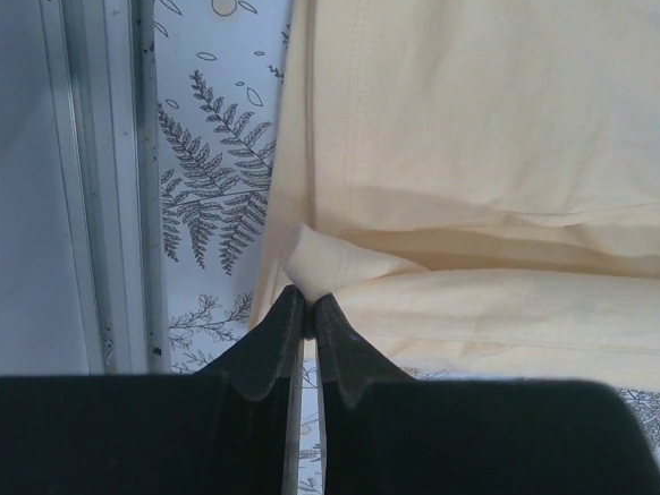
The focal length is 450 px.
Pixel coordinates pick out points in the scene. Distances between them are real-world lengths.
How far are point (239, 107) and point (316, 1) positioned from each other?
47 millimetres

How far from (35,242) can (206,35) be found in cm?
12.5

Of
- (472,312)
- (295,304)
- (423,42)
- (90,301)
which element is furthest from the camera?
(90,301)

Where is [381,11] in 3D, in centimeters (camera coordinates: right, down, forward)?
(1.8, -8.3, 15.6)

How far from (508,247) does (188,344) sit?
16.9 cm

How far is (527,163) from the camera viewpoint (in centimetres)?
18.9

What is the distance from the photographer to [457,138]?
18.3 cm

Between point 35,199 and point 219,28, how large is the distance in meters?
0.12

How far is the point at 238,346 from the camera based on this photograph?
0.09m

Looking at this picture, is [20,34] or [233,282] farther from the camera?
[233,282]

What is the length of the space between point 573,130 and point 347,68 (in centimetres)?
9.7

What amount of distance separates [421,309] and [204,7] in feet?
0.48

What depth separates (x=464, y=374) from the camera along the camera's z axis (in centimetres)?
22.9

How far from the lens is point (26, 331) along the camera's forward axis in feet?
0.66

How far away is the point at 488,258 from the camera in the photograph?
0.690 feet

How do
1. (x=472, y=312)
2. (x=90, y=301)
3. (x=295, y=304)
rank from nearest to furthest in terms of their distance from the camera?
(x=295, y=304) < (x=472, y=312) < (x=90, y=301)

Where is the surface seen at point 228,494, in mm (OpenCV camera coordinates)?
(-11, 28, 50)

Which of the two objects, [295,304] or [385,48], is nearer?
[295,304]

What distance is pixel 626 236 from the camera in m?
0.21

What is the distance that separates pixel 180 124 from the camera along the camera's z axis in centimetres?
17.3

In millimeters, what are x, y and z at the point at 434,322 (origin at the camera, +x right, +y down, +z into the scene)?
(47, 33, 200)

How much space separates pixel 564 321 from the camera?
0.680 feet

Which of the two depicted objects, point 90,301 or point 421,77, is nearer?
point 421,77
